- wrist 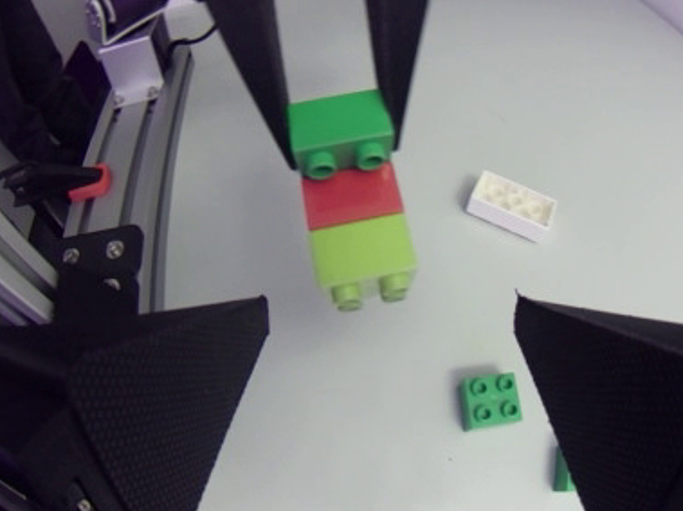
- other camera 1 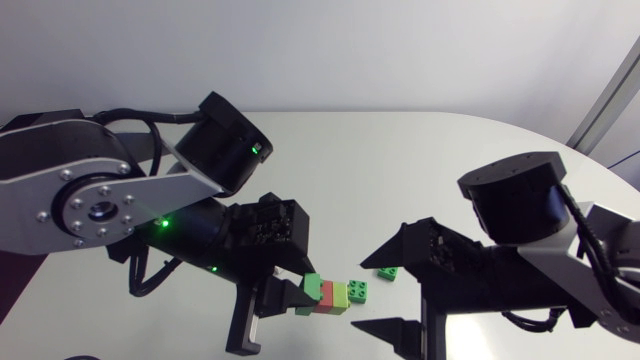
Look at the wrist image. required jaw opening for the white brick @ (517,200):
3.9 centimeters.
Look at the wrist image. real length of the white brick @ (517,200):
6.6 centimeters.
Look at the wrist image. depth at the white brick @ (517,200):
30.6 centimeters.
